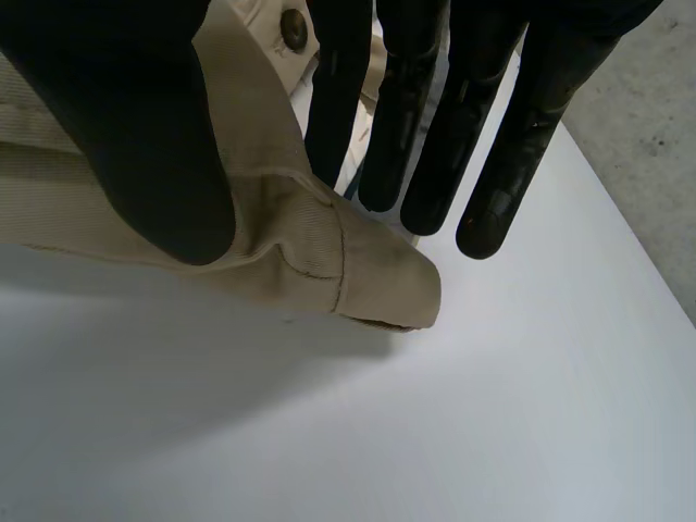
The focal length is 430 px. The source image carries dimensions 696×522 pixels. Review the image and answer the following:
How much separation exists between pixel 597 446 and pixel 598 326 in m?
0.11

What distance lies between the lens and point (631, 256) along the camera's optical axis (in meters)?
0.49

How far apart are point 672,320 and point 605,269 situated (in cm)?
12.3

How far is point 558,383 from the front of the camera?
33.3 cm

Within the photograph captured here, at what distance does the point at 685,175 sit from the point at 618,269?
0.545ft

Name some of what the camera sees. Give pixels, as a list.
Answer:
- button [291, 25]

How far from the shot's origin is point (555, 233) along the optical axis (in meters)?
0.41

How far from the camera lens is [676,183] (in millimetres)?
512

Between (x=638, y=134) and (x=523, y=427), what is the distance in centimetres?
43.9

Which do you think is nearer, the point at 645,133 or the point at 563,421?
the point at 563,421

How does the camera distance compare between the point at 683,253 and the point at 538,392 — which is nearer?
the point at 538,392

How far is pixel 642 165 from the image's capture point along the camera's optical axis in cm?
53.5

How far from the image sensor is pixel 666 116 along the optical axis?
1.684ft

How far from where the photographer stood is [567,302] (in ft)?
1.25

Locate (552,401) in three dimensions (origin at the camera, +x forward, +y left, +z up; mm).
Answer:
(321, -158, -109)

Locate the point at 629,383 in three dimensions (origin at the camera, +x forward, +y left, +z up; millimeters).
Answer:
(377, -253, -112)

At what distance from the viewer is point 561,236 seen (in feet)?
1.37
